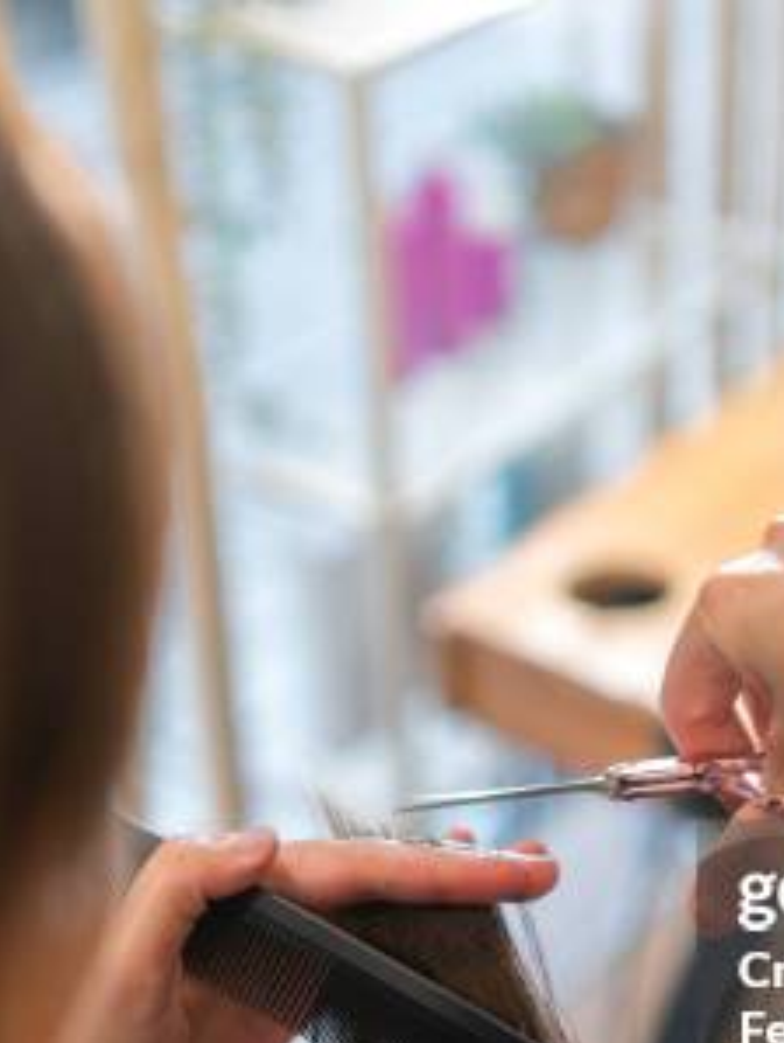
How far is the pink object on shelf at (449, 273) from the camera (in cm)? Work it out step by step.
Edge pixels: (441, 166), (454, 354)
Real size ≈ 15.8 cm
Size in pixels = √((454 − 441)² + (354 − 166)²) = 188 px
Focal length ≈ 2090 px
Distance from the camera = focal length × real size / size in pixels = 2090 × 15.8 / 188 = 175.6 cm
